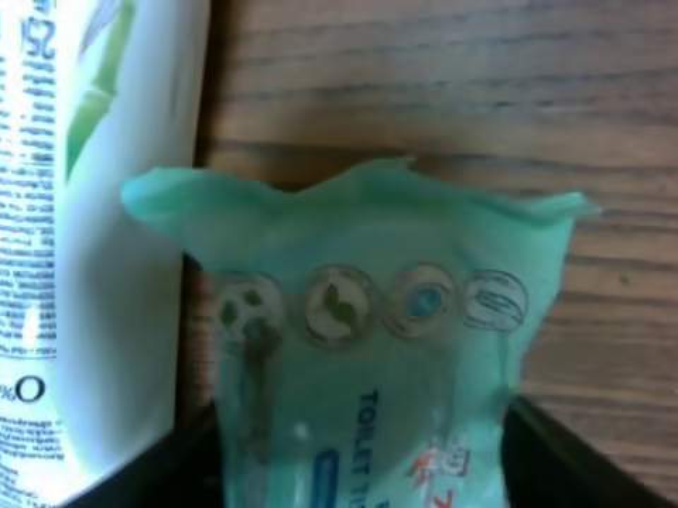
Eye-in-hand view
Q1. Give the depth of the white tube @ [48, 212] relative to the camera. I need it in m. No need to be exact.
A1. 0.08 m

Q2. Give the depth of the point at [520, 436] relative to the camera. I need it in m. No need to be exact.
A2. 0.08 m

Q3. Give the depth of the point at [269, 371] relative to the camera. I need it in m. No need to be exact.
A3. 0.08 m

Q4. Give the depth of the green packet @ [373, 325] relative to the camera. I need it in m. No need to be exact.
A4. 0.08 m

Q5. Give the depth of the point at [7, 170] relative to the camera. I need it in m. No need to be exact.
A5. 0.08 m

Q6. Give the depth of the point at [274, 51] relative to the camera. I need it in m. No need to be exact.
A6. 0.11 m

